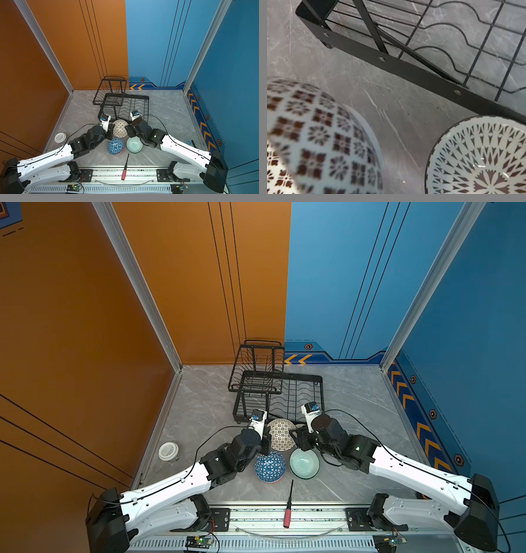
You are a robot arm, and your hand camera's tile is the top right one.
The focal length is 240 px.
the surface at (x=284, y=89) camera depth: 95 mm
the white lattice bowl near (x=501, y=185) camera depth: 246 mm
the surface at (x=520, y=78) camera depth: 284 mm
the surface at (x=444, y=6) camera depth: 347 mm
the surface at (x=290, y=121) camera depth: 81 mm
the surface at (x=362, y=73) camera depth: 354 mm
